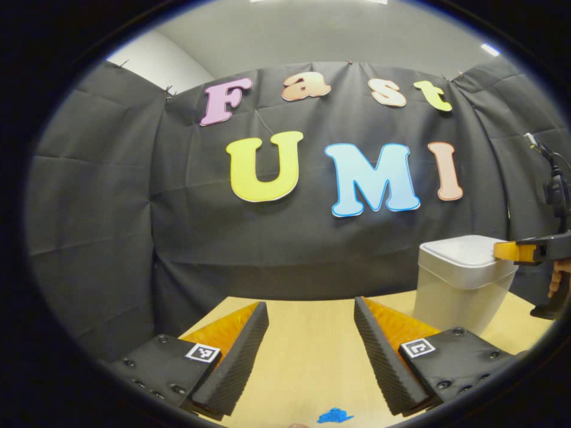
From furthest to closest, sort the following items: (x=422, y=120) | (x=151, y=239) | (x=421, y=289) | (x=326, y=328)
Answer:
(x=151, y=239) > (x=422, y=120) > (x=326, y=328) > (x=421, y=289)

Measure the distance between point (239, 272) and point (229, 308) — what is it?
18.5cm

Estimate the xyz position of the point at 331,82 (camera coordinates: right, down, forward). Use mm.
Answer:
(203, -757, 718)

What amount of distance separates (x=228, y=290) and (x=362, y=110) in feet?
3.630

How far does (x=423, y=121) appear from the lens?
61.5cm

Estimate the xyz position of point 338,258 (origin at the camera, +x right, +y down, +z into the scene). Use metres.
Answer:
(0.202, 0.196, 0.690)

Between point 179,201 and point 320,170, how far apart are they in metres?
0.661

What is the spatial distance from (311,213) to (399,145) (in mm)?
508

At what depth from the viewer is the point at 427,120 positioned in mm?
609

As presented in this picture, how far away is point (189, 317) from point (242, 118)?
119.5 cm

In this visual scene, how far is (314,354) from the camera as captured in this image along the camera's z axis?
0.371 m

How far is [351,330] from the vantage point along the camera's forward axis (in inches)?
17.99

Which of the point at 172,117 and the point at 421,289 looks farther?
the point at 172,117

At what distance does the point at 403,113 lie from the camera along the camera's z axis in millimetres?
656

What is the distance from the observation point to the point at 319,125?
730 mm

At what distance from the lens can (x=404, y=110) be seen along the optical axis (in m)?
0.655

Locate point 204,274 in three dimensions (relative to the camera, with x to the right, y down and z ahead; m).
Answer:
(-0.381, 0.315, 0.787)

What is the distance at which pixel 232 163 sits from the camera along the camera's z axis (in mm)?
772

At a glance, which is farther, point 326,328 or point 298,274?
point 298,274

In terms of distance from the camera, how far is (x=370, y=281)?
0.667 metres

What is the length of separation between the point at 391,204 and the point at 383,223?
9.0 cm

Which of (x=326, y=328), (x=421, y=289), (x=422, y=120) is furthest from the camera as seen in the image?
(x=422, y=120)

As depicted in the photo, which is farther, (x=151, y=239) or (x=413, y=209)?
(x=151, y=239)
